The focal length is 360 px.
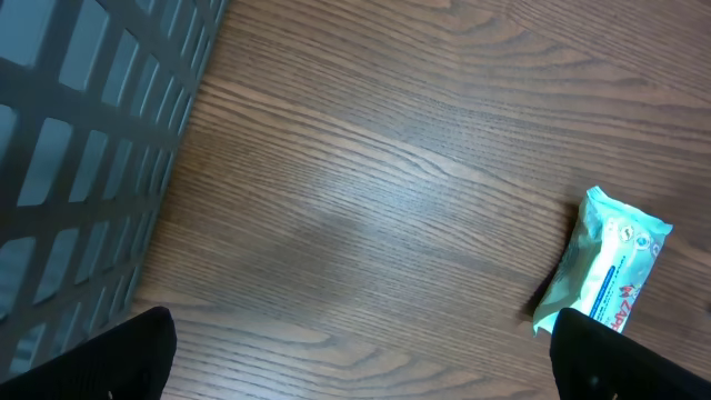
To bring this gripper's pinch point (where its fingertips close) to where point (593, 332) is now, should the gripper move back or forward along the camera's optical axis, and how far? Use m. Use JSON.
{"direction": "back", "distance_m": 0.018}

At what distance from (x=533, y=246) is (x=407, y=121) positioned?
14.9cm

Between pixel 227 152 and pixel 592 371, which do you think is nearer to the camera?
pixel 592 371

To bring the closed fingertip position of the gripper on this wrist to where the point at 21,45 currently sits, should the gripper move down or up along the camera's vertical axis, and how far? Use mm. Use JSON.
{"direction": "up", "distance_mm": 72}

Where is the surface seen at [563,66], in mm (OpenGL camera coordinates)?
(173, 113, -301)

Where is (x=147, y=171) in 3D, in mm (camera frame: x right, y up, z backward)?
(-120, 17, -204)

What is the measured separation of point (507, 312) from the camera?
0.983 ft

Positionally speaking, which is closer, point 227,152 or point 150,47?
point 150,47

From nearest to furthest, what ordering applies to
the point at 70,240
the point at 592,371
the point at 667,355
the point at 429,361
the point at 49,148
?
the point at 592,371, the point at 49,148, the point at 70,240, the point at 429,361, the point at 667,355

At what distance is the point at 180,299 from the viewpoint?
272 millimetres

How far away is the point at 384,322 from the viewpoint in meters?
0.289

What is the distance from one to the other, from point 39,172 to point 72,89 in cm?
2.8

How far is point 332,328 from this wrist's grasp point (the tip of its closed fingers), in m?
0.202

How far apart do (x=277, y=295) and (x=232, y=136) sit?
0.126 meters

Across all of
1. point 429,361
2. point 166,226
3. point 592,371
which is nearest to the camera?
point 592,371

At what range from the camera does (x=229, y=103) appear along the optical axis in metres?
0.272

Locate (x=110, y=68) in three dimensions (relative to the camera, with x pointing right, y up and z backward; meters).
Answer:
(-0.089, 0.048, -0.128)

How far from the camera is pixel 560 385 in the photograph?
0.280 ft

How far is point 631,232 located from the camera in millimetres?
275

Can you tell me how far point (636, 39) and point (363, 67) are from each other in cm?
23.9

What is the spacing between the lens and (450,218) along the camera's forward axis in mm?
293

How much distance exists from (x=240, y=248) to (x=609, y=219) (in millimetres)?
284

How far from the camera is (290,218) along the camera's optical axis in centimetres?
27.9

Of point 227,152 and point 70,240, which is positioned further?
point 227,152

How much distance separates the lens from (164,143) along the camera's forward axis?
22.0cm

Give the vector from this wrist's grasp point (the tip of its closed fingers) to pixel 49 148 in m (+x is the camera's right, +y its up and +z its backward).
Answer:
(-0.093, 0.050, -0.014)

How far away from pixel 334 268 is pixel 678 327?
1.016 ft
